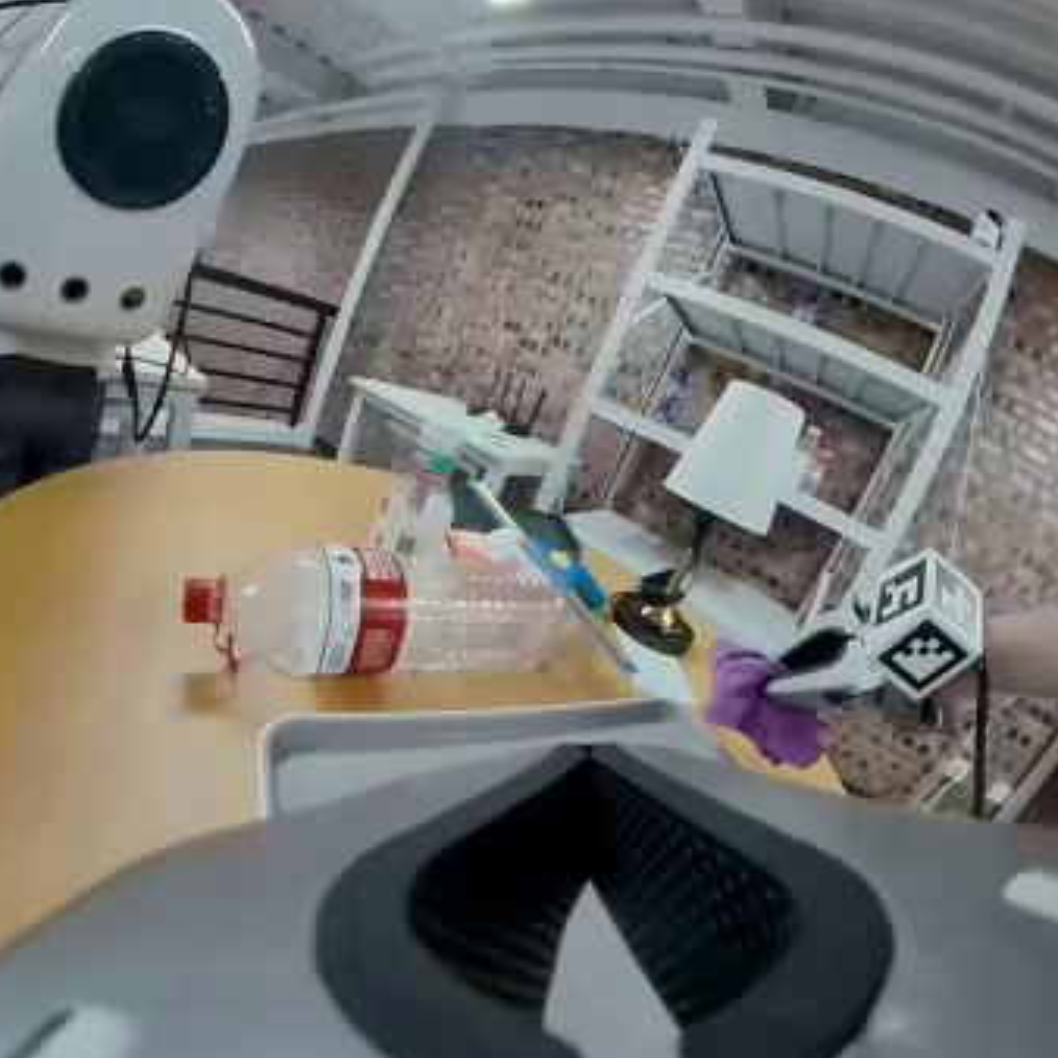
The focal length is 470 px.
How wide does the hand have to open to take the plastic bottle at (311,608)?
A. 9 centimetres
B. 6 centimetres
A
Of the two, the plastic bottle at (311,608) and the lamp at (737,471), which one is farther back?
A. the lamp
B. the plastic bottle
A
